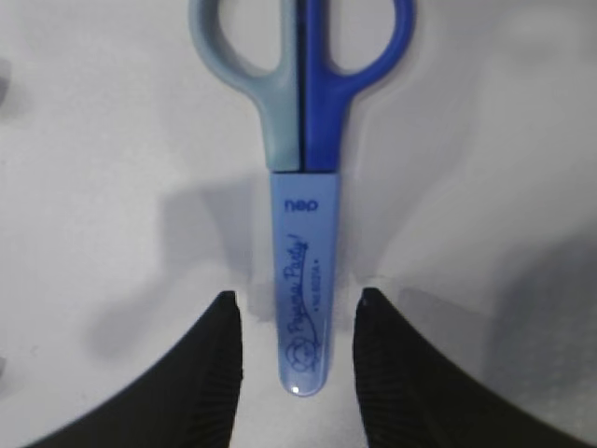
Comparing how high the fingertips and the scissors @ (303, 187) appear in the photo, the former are lower.
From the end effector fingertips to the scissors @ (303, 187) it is 3cm.
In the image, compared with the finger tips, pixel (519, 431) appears lower.
